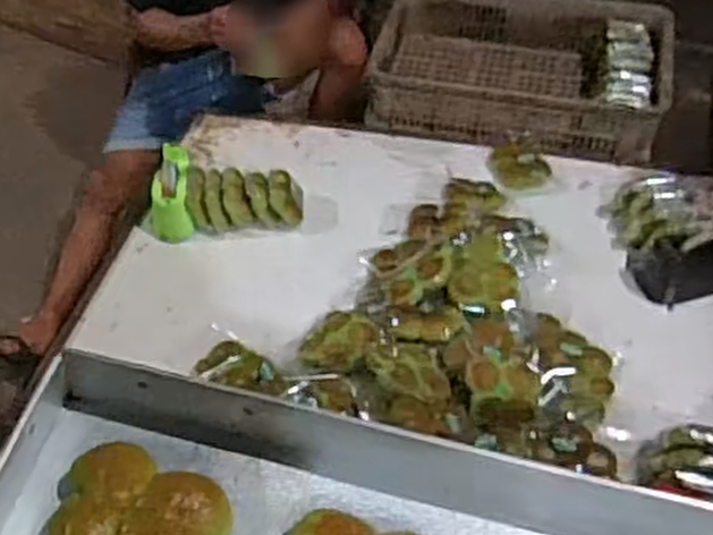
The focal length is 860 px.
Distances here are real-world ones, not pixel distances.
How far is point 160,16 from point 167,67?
0.120m

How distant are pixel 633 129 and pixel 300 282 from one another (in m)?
0.818

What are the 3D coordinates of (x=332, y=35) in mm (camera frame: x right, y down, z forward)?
(-64, -548, 2073)

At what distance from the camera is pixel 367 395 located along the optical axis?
1331 millimetres

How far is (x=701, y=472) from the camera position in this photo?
1.317m

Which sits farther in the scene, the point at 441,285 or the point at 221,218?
the point at 221,218

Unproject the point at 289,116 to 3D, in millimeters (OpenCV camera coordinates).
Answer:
(-171, -371, 2125)

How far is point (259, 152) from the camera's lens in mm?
1945

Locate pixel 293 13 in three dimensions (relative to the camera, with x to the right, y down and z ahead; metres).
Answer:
(-0.157, -0.598, 2.050)

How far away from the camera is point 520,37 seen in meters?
2.292

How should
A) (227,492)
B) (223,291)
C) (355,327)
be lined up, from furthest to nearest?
(223,291) > (355,327) > (227,492)

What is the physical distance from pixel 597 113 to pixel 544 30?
1.387ft

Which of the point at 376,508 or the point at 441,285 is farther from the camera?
the point at 441,285

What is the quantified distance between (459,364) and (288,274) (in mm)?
419

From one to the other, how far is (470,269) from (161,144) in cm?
83.7

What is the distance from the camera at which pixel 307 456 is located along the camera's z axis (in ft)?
2.167

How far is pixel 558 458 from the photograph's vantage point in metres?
1.330

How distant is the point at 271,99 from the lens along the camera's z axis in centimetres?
210.6

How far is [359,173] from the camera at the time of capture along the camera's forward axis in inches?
75.01

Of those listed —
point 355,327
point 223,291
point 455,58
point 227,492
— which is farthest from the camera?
point 455,58

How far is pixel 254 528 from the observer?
62.3cm

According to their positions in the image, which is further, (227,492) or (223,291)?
(223,291)

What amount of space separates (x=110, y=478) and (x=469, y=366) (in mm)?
857
